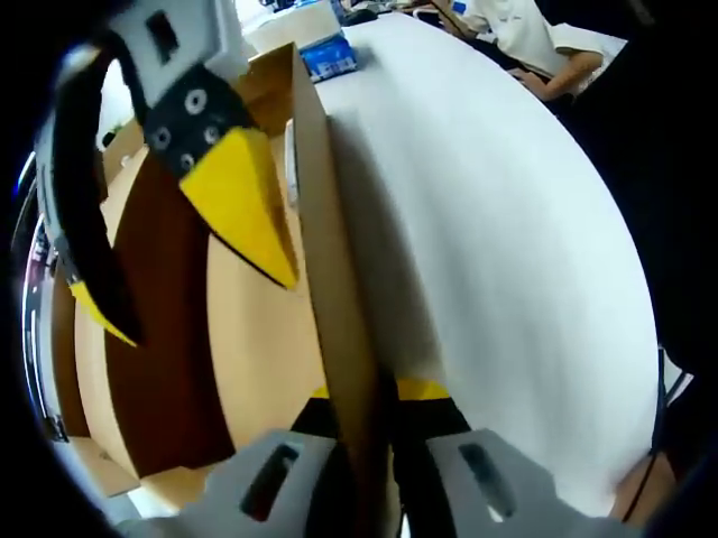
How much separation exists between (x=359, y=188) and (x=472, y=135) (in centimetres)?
10.9

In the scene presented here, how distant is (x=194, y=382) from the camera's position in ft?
0.45

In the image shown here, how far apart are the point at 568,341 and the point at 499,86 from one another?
0.27m

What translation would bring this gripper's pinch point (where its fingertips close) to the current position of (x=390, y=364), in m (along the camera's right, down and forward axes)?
(0.011, 0.003, 0.005)

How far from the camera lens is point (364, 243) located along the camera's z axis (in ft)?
0.50

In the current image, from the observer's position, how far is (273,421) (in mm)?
130

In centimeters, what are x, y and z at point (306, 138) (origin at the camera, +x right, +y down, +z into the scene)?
(-3.2, -6.2, 9.4)

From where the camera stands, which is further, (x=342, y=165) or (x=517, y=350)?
(x=342, y=165)

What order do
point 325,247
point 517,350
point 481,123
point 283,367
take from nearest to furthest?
1. point 325,247
2. point 517,350
3. point 283,367
4. point 481,123

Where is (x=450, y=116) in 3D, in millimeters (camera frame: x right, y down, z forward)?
(68, -142, 174)

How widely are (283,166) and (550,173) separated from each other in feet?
0.76

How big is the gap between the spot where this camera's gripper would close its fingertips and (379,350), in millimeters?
11

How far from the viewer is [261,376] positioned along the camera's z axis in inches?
5.55

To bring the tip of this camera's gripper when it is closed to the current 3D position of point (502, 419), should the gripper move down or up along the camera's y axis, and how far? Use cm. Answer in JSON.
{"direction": "down", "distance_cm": 3.8}

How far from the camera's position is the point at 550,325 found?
116mm

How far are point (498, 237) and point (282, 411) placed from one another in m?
0.19

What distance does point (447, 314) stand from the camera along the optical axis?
0.431ft

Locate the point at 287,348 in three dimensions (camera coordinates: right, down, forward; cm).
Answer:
(-5.8, 5.1, 14.4)

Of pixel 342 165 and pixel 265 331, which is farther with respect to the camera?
pixel 342 165

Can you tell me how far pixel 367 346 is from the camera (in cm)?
11.4

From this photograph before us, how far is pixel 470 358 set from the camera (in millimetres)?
122

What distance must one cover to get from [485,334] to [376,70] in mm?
313

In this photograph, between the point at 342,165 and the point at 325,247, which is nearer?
the point at 325,247

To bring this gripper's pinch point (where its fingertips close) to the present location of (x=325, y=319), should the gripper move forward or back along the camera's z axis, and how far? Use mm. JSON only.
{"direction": "back", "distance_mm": 54}

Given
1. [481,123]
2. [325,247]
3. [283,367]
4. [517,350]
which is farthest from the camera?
[481,123]

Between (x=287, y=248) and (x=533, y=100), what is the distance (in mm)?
295

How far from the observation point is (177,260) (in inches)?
6.07
